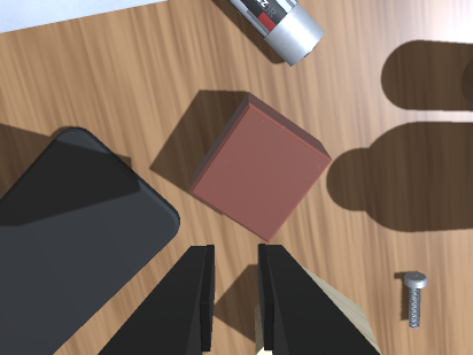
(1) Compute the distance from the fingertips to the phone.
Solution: 5.9 inches
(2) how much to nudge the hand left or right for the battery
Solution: Right 0.7 inches
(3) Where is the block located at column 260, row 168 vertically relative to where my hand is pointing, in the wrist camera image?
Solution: Up 0.5 inches
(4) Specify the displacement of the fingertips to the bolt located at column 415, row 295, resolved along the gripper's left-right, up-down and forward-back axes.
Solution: Right 3.8 inches; down 2.6 inches; forward 3.7 inches
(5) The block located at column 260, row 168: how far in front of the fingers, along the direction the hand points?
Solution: 2.5 inches
